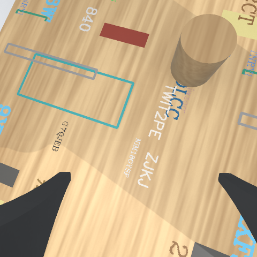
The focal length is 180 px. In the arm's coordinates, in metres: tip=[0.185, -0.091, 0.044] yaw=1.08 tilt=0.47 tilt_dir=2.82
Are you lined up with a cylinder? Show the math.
Cylinder: pixel (202, 49)
Going straight down, the gripper lands at: (143, 171)
Offset right in the picture ≈ 0.032 m
Offset up in the picture ≈ 0.067 m
Picture right, in the arm's axes = (cos(yaw), sin(yaw)) = (cos(1.08), sin(1.08)) = (0.471, 0.882)
Picture up, in the arm's axes = (-sin(yaw), cos(yaw)) = (-0.882, 0.471)
Move = offset right × picture right + offset up × picture up = 0.032 × (0.471, 0.882) + 0.067 × (-0.882, 0.471) = (-0.044, 0.060) m
Goal = tip + move = (0.185, -0.091) + (-0.044, 0.060) = (0.141, -0.031) m
Length of the move = √((-0.044)² + 0.060²) = 0.074 m
Lined up (within 0.02 m)? 0.074 ≥ 0.02, so no
